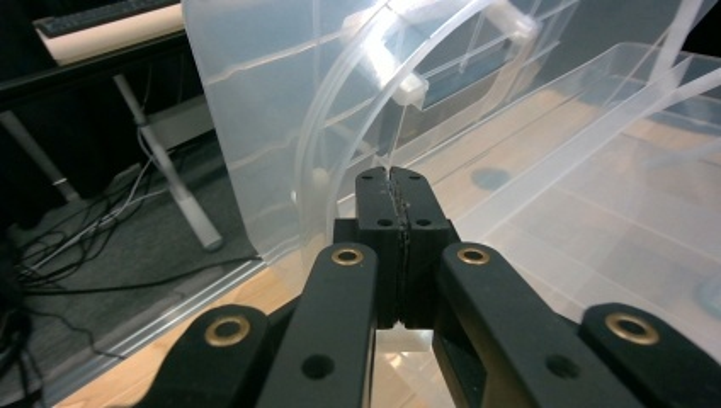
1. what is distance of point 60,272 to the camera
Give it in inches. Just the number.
53
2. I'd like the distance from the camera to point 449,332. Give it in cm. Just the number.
8
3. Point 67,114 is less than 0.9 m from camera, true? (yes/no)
No
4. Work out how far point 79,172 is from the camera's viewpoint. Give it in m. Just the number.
1.62
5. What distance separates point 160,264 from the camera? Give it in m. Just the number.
1.34
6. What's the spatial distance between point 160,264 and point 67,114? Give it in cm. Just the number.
77
